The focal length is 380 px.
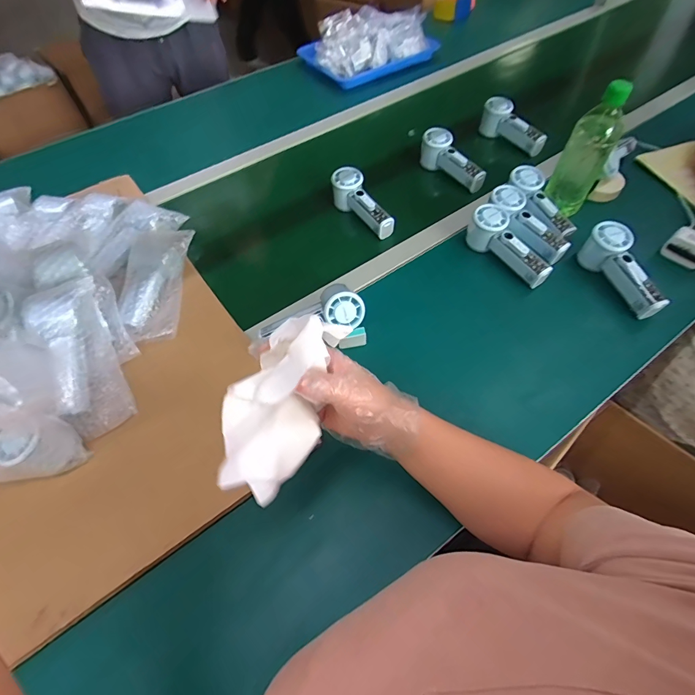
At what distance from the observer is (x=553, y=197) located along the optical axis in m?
0.653

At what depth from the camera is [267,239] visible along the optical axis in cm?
145.4

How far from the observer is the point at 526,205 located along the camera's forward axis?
617 millimetres

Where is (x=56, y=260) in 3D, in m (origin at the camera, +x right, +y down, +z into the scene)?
(-0.393, -0.117, 0.518)

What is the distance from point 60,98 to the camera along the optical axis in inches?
62.27

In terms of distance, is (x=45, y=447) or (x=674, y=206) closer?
(x=45, y=447)

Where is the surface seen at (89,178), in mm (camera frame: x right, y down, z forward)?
(-800, -524, 1188)

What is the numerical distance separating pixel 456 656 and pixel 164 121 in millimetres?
1437

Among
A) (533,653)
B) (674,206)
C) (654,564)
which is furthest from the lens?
(674,206)

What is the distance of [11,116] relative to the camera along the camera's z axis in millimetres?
1507

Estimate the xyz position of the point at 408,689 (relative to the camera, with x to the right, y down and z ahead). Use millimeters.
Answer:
(36, 200, 224)

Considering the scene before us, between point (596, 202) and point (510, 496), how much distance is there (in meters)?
0.604

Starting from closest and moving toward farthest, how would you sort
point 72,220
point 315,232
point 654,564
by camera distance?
point 654,564
point 72,220
point 315,232

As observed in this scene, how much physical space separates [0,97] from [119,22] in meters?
0.781

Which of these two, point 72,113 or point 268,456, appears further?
point 72,113

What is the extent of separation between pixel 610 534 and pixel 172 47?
1508mm

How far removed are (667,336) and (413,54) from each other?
97.9 cm

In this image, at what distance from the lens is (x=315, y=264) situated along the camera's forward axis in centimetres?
145.8

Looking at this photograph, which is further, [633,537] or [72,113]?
[72,113]

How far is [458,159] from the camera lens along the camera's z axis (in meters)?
0.719

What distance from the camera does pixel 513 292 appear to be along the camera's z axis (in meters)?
0.642

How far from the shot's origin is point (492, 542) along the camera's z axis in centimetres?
39.4

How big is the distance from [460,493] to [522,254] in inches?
15.00
